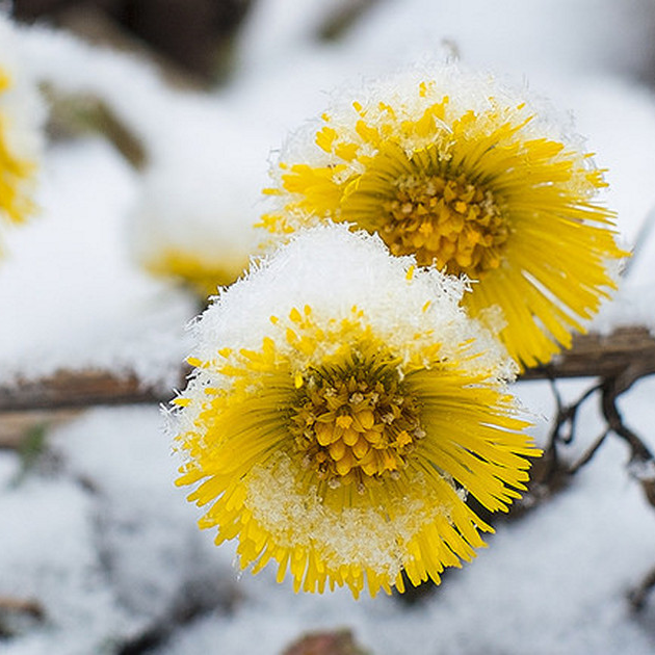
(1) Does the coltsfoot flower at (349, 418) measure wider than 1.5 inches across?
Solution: no
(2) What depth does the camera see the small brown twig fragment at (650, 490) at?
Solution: ~4.4 inches
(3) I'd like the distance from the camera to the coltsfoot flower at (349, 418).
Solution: ~3.7 inches
